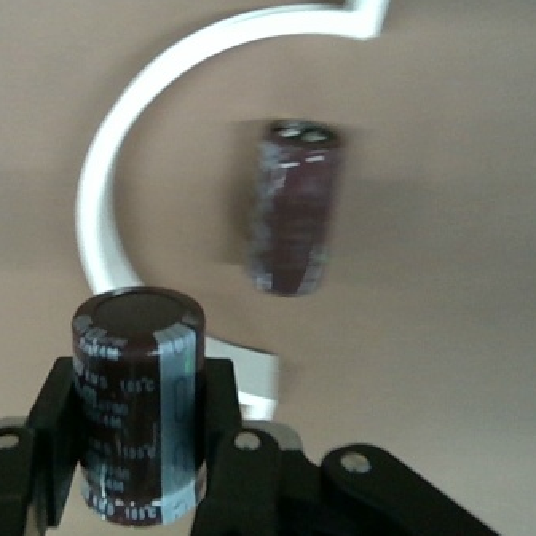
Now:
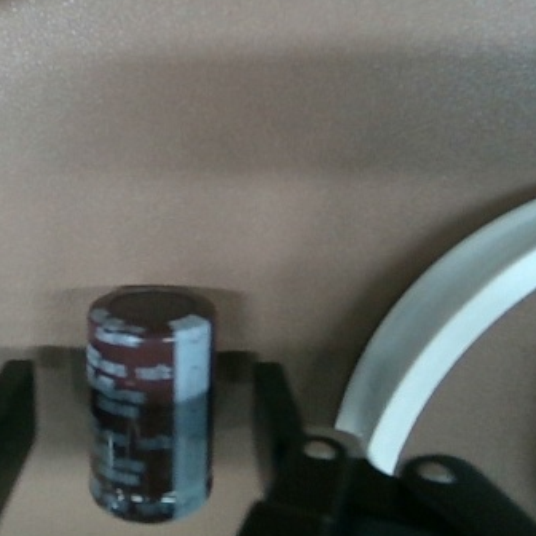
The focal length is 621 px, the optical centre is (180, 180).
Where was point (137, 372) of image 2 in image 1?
moved
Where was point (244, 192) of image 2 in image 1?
[26, 12]
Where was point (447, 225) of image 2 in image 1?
[158, 39]
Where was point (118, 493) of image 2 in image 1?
moved
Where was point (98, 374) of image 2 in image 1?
moved
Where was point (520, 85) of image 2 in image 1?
out of view
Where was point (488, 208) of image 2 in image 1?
[184, 28]
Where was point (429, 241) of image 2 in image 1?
[147, 49]
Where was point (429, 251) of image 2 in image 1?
[148, 56]
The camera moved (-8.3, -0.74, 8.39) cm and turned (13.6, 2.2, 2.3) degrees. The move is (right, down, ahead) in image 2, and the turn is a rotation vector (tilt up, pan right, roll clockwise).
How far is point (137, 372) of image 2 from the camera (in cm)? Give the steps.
In image 1: it moved, so can't triangulate
Depth by eye ≈ 12.6 cm
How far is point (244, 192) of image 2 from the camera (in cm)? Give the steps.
In image 1: (26, 12)
Lens distortion: small
With the camera's turn undone = (26, 12) rotated by (-13.6, -2.2, -2.3) degrees = (2, 169)
Parallax in x = 2 − 244 = -242 px
Pixels from centre = 2 − 180 = -178 px
Depth = (focal length × move right − pixels from centre × move ahead) / parallax = (621 × (-8.3) − (-178) × 8.39) / (-242) = (-5154.3 − (-1493.42)) / (-242) = -3660.88 / (-242) = 15.1 cm
